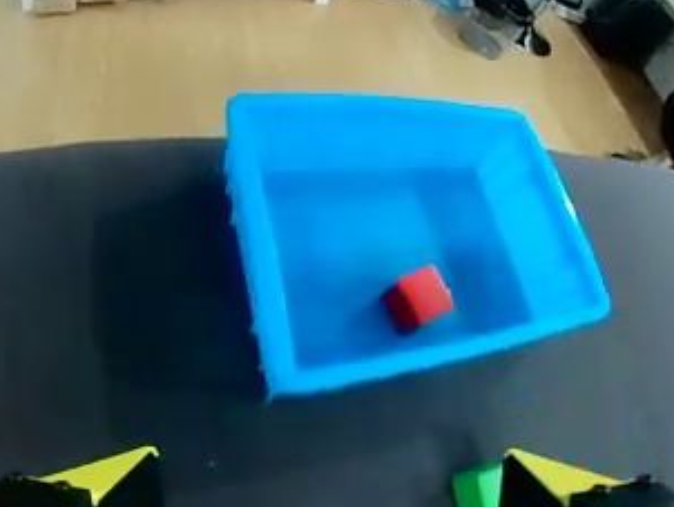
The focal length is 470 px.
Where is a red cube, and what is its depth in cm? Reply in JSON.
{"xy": [418, 298], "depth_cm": 27.6}
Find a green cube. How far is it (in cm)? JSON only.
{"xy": [476, 492], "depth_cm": 25.0}
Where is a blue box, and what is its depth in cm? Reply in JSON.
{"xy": [264, 298], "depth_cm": 20.8}
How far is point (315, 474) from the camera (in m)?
0.251
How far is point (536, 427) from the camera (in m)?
0.304
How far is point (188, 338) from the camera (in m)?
0.263
